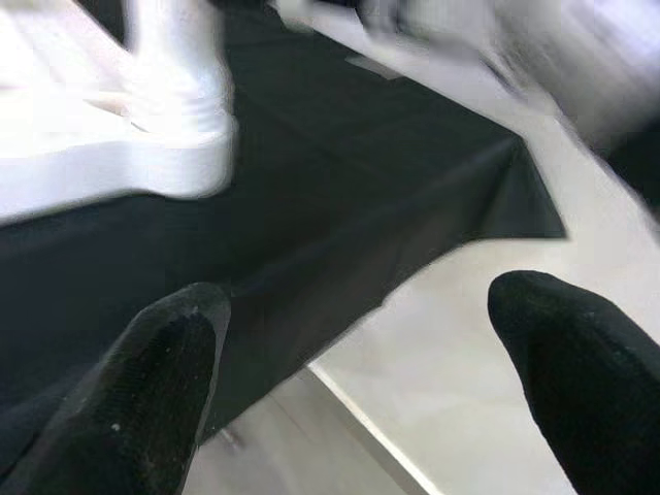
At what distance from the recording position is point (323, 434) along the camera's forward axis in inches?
34.28

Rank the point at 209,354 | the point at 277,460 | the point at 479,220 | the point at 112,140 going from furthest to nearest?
the point at 277,460, the point at 479,220, the point at 112,140, the point at 209,354

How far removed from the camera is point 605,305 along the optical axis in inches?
2.90

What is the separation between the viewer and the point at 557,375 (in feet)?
0.244

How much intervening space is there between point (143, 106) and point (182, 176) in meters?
0.042

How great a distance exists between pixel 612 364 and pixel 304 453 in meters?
0.889

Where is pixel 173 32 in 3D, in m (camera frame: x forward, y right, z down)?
(0.201, -0.078, -0.103)

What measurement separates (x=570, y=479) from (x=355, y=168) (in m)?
0.273

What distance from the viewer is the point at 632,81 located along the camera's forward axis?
144 millimetres

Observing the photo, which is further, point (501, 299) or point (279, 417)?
point (279, 417)

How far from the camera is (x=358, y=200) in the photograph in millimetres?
295

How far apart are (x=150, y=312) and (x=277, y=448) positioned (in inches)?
34.15

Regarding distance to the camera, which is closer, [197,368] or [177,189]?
[197,368]

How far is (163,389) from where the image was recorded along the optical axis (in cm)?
6.5

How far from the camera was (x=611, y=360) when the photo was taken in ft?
0.210

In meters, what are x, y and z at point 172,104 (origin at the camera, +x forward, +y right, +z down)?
(0.211, -0.082, -0.072)

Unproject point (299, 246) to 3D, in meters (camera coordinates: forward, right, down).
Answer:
(0.246, -0.020, 0.001)

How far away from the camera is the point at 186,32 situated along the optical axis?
204mm

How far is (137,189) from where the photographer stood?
23.8cm

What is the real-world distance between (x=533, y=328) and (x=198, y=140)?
7.75 inches

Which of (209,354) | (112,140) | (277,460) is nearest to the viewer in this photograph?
(209,354)

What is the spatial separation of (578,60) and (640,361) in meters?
0.134
